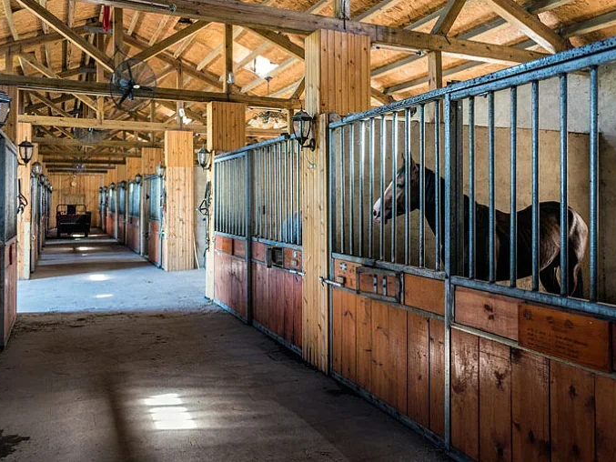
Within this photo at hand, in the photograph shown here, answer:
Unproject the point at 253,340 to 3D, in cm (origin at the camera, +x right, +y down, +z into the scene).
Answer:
(-49, 98, 469)

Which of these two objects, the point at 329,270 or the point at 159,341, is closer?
the point at 329,270

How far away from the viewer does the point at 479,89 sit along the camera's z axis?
7.48 ft

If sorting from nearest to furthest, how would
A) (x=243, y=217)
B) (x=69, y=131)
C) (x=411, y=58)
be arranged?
1. (x=243, y=217)
2. (x=411, y=58)
3. (x=69, y=131)

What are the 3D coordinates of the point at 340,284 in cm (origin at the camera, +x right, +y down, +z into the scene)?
(22, 35, 348)

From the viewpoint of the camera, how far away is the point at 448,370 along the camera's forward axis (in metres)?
2.47

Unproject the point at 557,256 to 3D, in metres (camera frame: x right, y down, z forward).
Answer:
(1.71, 0.18, 3.62)

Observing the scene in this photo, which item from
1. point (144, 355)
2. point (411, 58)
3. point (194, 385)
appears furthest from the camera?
point (411, 58)

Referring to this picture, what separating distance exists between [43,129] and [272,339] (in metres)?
15.7

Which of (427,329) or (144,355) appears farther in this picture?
(144,355)

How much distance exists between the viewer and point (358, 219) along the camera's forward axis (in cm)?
378

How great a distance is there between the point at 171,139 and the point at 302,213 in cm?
639

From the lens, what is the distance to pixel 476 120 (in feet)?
19.0

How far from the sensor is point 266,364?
13.0ft

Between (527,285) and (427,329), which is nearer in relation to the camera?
(427,329)

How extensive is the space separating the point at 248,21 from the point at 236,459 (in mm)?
2862

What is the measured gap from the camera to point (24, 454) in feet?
8.06

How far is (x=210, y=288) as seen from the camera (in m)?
6.68

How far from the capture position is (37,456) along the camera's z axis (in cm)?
243

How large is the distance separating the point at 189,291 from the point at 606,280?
201 inches

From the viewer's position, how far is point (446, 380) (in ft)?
8.12

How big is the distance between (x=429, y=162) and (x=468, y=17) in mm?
3199

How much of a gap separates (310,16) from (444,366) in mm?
2617
